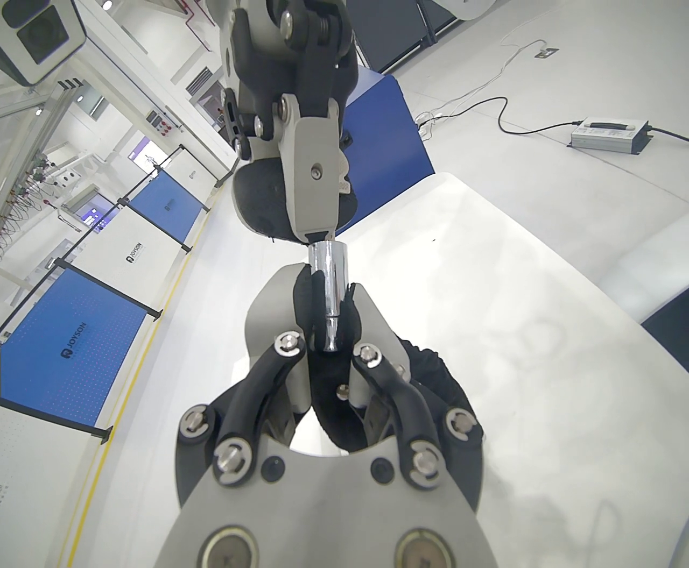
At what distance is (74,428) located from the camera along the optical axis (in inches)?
80.14

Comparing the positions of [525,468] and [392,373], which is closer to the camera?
[392,373]

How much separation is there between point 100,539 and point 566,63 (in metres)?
4.288

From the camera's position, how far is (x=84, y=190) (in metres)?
4.575

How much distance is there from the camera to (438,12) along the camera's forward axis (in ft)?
9.459

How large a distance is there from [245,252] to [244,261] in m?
0.164

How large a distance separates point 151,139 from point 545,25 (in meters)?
6.083

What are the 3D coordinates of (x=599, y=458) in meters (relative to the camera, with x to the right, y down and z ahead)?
(0.237, 0.149, 0.201)

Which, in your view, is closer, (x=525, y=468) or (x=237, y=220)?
(x=525, y=468)

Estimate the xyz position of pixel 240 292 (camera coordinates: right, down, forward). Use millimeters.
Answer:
(-774, 37, 2220)

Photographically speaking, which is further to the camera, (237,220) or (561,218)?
(237,220)

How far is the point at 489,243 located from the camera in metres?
0.396

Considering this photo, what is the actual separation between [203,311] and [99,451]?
1538 mm

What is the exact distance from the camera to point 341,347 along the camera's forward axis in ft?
0.370

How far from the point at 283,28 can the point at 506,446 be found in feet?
1.162

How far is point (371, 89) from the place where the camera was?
52.0 centimetres

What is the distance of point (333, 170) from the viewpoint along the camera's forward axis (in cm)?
10.4

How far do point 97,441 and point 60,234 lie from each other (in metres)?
4.016

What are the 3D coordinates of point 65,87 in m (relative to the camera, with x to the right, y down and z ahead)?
(-4.416, -3.351, 3.753)

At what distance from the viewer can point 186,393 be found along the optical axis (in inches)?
71.49

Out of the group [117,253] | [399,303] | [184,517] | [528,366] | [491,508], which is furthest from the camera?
[117,253]

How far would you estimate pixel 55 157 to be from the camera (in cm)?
435.3

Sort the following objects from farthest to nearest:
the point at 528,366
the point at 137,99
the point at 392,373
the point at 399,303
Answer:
the point at 137,99 → the point at 399,303 → the point at 528,366 → the point at 392,373
